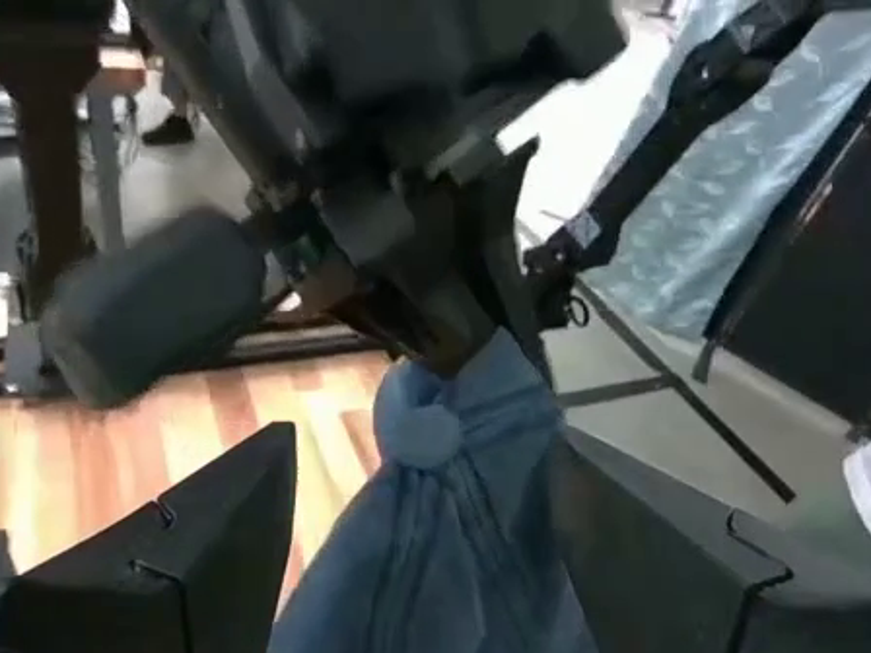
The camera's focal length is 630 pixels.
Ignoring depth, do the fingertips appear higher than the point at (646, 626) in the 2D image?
Yes
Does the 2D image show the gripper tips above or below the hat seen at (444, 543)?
Above
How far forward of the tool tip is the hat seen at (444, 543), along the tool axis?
5.0 cm
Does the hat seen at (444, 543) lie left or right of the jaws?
Right
